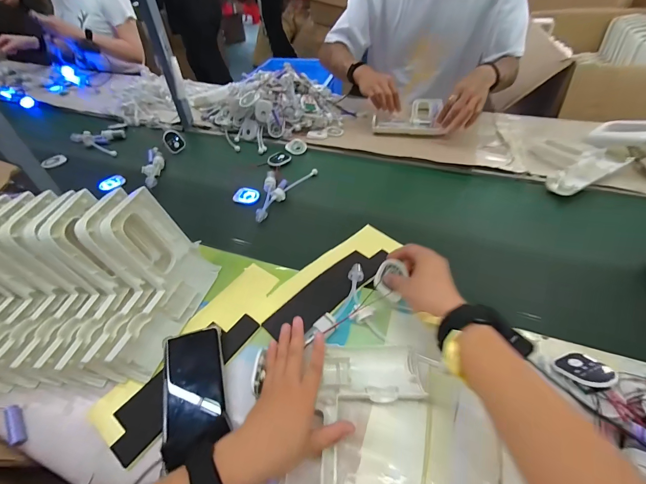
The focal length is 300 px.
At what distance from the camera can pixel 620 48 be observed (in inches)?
50.40

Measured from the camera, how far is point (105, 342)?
38.4 cm

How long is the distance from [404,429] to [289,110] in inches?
31.14

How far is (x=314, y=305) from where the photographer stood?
0.47 metres

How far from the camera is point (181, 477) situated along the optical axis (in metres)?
0.28

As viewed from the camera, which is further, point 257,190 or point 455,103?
point 455,103

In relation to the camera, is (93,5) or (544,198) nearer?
(544,198)

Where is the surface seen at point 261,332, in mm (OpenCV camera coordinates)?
(-93, 134, 450)

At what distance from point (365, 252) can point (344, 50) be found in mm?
790

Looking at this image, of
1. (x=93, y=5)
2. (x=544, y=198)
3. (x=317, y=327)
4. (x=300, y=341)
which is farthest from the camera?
(x=93, y=5)

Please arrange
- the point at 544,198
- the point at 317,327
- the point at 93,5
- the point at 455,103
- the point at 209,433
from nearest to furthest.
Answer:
the point at 209,433
the point at 317,327
the point at 544,198
the point at 455,103
the point at 93,5

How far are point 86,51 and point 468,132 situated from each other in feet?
4.94

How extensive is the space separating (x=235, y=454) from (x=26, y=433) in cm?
29.9

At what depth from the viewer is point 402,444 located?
0.36 metres

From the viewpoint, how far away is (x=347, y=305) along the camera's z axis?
1.509 ft

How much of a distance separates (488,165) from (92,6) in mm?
1537

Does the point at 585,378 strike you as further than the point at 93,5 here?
No

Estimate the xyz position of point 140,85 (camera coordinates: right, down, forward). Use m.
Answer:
(-0.609, -0.525, 0.979)

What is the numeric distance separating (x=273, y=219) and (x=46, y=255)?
1.257 feet

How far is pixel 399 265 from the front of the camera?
1.394ft

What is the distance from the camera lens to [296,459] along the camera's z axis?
301 mm

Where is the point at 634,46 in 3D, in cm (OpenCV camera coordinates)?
(120.6, -76.1, 121.2)

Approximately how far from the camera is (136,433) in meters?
0.36
